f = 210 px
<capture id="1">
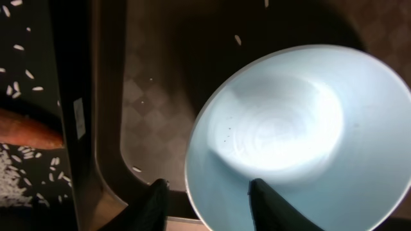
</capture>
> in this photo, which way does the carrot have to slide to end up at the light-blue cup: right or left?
Right
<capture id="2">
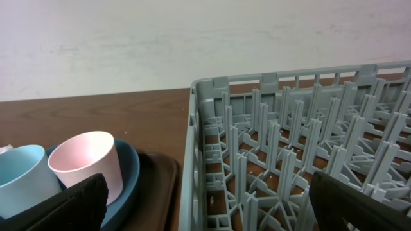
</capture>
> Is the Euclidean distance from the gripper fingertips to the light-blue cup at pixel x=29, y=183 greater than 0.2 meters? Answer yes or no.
Yes
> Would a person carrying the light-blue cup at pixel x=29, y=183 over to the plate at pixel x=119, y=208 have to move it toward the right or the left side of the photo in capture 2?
Right
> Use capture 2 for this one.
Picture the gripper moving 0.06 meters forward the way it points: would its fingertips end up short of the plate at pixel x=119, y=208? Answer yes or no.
Yes
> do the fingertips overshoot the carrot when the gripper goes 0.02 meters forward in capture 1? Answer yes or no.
No
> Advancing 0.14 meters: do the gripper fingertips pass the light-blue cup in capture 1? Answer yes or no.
Yes
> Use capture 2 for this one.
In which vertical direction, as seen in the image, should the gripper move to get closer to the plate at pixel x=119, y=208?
Down
